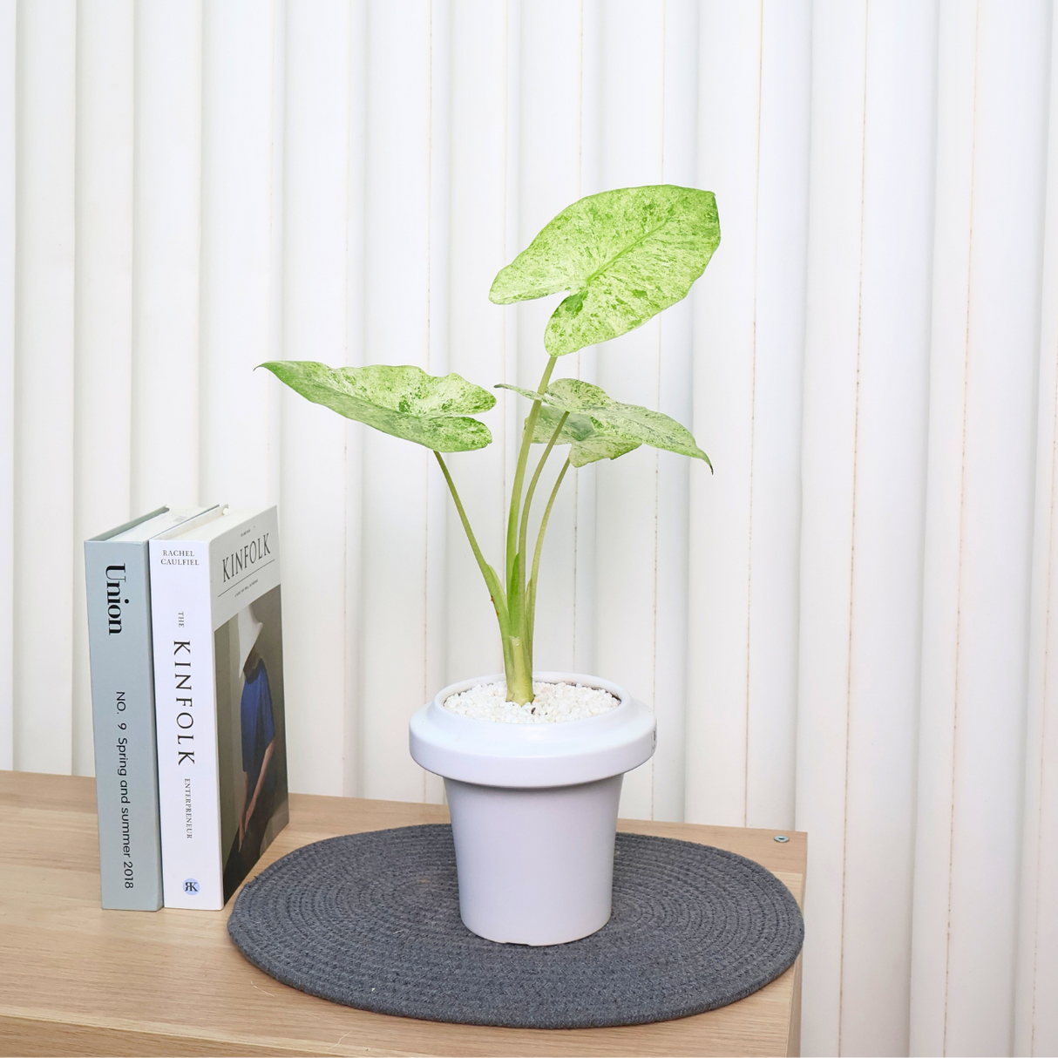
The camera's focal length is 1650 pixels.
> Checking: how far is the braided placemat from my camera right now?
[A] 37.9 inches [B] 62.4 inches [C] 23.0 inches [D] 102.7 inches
[A]
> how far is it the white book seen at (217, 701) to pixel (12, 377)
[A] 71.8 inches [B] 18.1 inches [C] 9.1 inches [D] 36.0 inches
[B]
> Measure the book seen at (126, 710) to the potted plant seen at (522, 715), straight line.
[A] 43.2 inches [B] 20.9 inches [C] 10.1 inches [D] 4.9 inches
[C]
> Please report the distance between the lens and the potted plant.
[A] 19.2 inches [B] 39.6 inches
[B]
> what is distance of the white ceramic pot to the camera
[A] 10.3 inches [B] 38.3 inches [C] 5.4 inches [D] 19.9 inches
[B]
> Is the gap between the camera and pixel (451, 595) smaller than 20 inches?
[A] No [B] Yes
[A]
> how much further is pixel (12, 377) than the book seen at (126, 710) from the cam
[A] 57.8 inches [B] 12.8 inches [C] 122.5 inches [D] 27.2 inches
[B]
